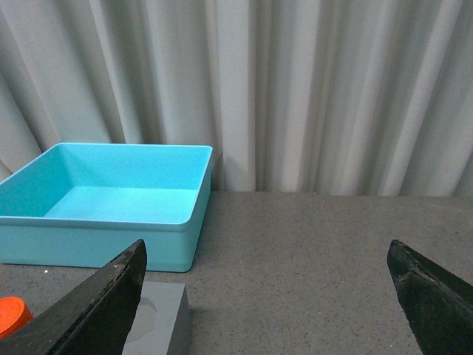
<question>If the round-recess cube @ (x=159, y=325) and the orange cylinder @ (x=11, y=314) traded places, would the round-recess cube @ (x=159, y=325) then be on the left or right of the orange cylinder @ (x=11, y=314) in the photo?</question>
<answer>left</answer>
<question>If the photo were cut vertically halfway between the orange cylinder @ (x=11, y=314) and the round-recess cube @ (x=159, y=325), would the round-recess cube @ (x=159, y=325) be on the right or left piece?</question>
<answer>right</answer>
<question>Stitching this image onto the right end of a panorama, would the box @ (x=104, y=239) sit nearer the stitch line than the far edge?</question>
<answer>yes</answer>
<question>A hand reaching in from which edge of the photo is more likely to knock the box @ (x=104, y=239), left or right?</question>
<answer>left</answer>
